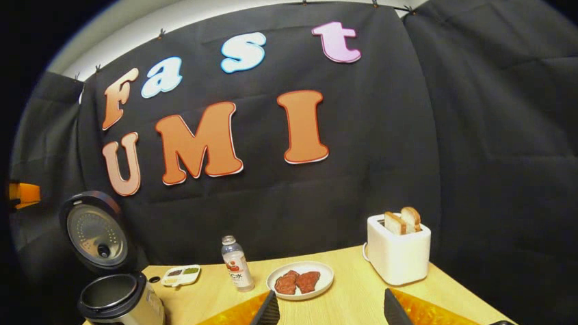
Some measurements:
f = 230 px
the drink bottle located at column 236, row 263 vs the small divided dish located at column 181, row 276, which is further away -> the small divided dish
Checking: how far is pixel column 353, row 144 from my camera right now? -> 0.794 m
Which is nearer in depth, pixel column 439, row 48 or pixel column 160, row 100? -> pixel column 439, row 48
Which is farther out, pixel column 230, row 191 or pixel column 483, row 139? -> pixel column 230, row 191
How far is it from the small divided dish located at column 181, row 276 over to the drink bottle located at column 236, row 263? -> 0.335 m
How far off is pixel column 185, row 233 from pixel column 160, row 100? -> 0.663 m
